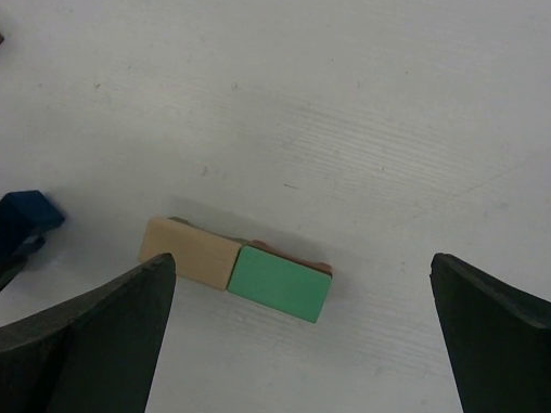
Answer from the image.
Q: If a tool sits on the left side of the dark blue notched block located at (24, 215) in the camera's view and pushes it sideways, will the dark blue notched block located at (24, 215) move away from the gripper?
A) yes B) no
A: B
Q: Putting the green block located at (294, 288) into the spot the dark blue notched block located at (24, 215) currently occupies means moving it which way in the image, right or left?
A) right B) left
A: B
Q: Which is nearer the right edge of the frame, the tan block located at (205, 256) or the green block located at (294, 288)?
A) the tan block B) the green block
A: B
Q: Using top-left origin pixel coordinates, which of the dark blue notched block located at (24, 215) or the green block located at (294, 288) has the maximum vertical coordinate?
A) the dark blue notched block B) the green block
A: B
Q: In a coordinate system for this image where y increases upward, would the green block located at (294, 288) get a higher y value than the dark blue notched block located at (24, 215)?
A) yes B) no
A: B
